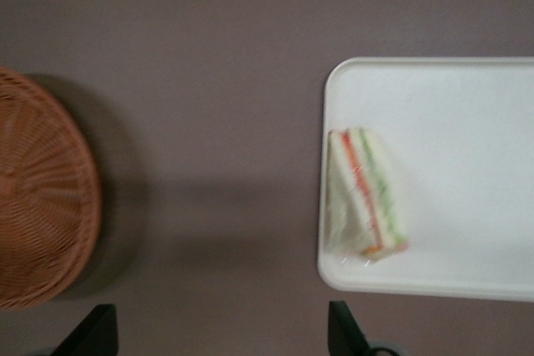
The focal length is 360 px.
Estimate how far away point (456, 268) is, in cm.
42.3
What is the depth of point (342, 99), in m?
0.409
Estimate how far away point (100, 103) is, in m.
0.442
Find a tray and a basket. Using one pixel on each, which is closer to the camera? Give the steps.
Tray: pixel (471, 129), depth ≈ 39.9 cm
Basket: pixel (36, 196), depth ≈ 45.8 cm
Comparison: 39.9 < 45.8
Closer to the camera: tray
